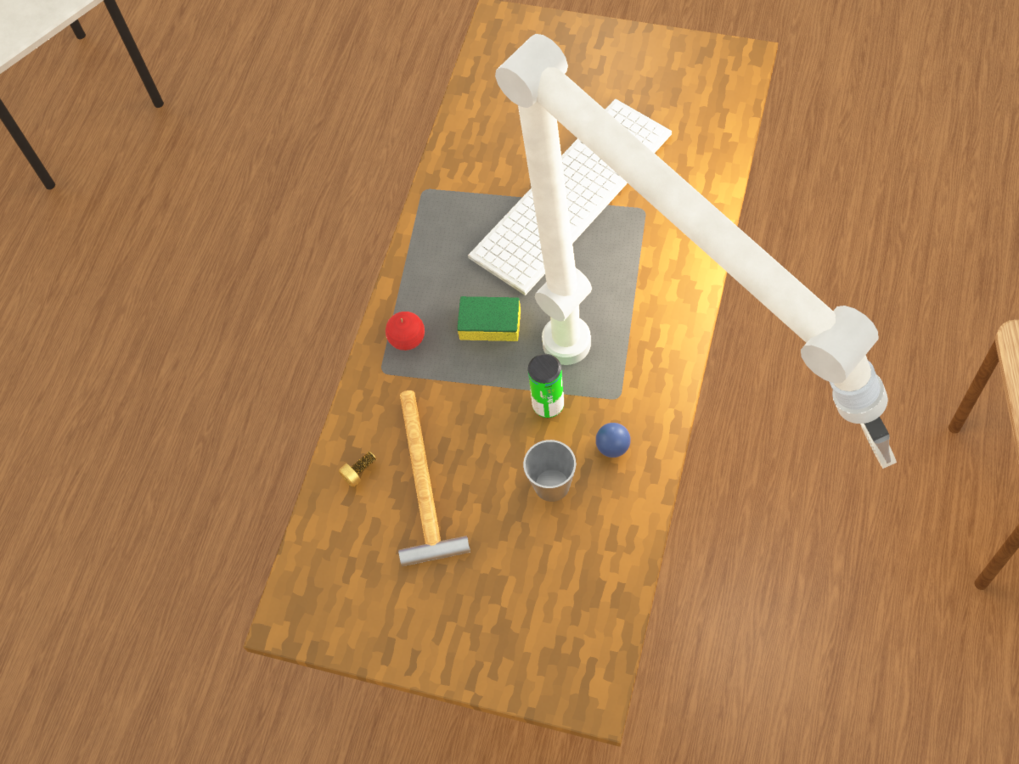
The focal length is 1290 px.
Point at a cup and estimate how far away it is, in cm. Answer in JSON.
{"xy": [550, 469], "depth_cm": 209.9}
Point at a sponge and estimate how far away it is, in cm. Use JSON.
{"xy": [489, 318], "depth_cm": 220.0}
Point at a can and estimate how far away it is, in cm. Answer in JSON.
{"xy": [546, 385], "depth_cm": 204.0}
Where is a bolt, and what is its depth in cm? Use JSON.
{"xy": [356, 469], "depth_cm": 210.1}
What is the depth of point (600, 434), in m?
2.07
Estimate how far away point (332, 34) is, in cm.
372.3
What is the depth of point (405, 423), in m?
2.14
